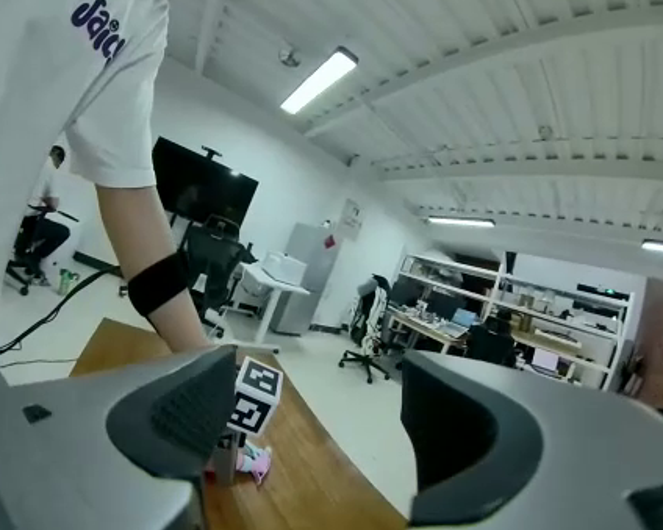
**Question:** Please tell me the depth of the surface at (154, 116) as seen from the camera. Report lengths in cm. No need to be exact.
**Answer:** Around 209cm.

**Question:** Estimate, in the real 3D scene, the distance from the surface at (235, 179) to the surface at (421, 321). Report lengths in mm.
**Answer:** About 3078mm, straight-line.

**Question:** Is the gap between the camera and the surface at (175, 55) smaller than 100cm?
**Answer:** No

